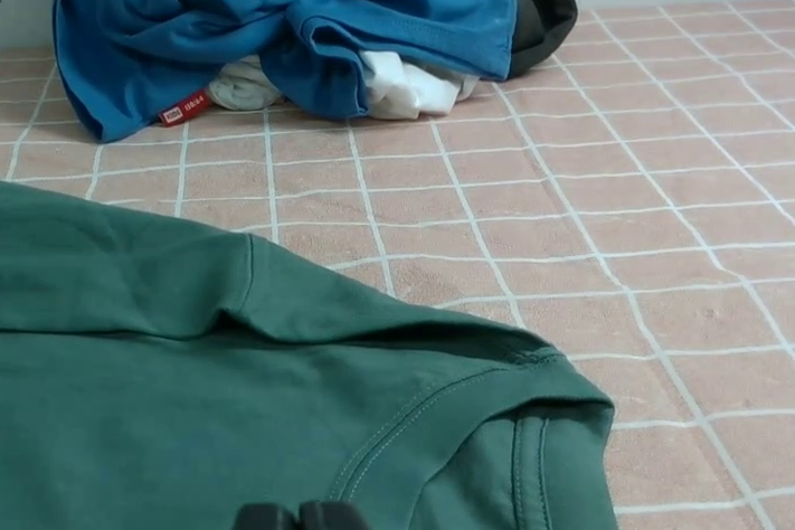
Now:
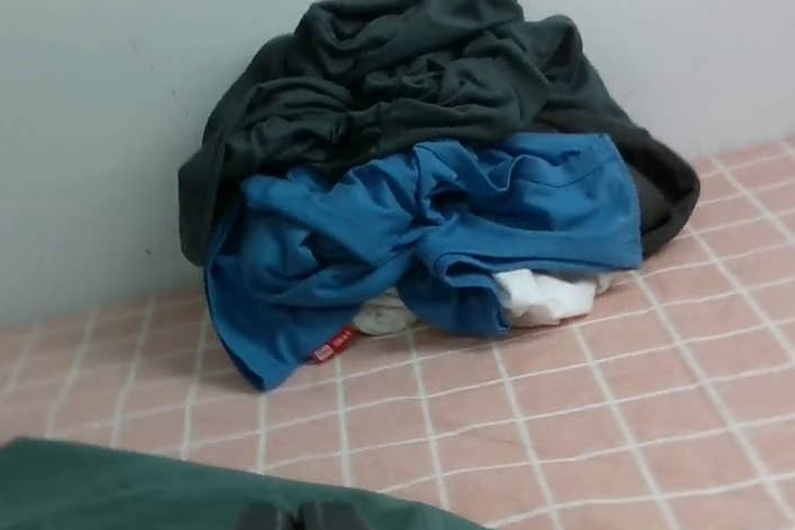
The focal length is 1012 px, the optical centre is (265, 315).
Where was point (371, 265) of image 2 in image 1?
[237, 20]
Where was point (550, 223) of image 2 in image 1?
[427, 11]
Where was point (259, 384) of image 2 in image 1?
[98, 132]
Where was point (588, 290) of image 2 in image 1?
[452, 90]
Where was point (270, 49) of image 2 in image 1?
out of view
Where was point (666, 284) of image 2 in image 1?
[527, 100]
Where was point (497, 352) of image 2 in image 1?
[351, 136]
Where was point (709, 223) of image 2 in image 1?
[577, 59]
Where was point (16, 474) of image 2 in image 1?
out of view
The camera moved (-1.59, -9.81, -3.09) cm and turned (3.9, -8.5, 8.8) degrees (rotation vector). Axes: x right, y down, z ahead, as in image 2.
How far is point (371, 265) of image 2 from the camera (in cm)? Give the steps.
In image 1: (237, 20)
Lens distortion: small
With the camera's turn undone = (237, 20) rotated by (-3.9, 8.5, -8.8) degrees = (347, 88)
Shift in y = 88 - 265 = -177 px
Pixels from centre = 88 - 315 = -227 px
Depth = (focal length * move down - pixels from centre * move ahead) / shift = (1012 * (-9.81) - (-227) * (-3.09)) / (-177) = (-9927.72 - 701.43) / (-177) = -10629.15 / (-177) = 60.1 cm
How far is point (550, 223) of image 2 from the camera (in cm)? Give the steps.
In image 1: (427, 11)
Lens distortion: small
With the camera's turn undone = (427, 11) rotated by (-3.9, 8.5, -8.8) degrees = (536, 43)
Shift in y = 43 - 223 = -180 px
Pixels from centre = 43 - 315 = -272 px
Depth = (focal length * move down - pixels from centre * move ahead) / shift = (1012 * (-9.81) - (-272) * (-3.09)) / (-180) = (-9927.72 - 840.48) / (-180) = -10768.2 / (-180) = 59.8 cm
